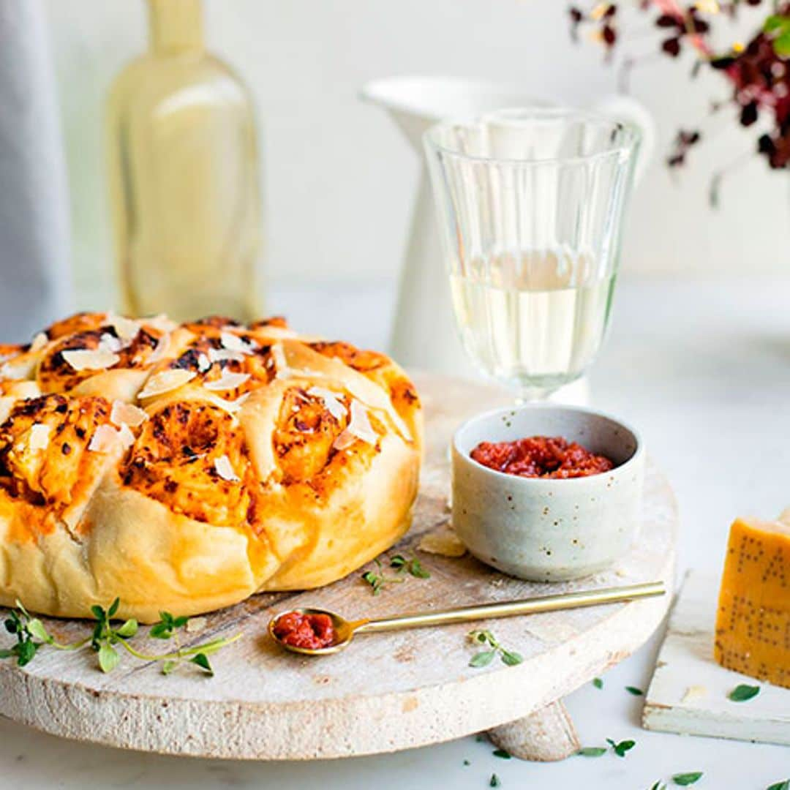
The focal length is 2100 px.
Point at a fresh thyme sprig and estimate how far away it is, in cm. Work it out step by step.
Location: (397, 576)
Endpoints: (363, 580), (422, 565)
Apparent size = sqrt((422 - 363)**2 + (580 - 565)**2) = 61 px
Physical size ~ 2.3 cm
Depth = focal length * physical size / apparent size = 2100 * 2.3 / 61 = 79.2 cm
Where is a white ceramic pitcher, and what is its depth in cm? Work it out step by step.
Location: (424, 247)
Endpoints: (422, 368), (483, 81)
Apparent size = sqrt((483 - 422)**2 + (368 - 81)**2) = 293 px
Physical size ~ 14.2 cm
Depth = focal length * physical size / apparent size = 2100 * 14.2 / 293 = 101.8 cm
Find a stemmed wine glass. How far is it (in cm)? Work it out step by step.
Location: (531, 238)
Endpoints: (531, 399), (533, 107)
Apparent size = sqrt((533 - 531)**2 + (399 - 107)**2) = 292 px
Physical size ~ 11.9 cm
Depth = focal length * physical size / apparent size = 2100 * 11.9 / 292 = 85.6 cm
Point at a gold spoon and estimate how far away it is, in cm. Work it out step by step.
Location: (464, 613)
Endpoints: (272, 635), (663, 588)
Apparent size = sqrt((663 - 272)**2 + (635 - 588)**2) = 394 px
Physical size ~ 14.1 cm
Depth = focal length * physical size / apparent size = 2100 * 14.1 / 394 = 75.2 cm
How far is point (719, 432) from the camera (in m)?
1.036
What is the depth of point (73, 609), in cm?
74.1
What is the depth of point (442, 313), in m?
1.016
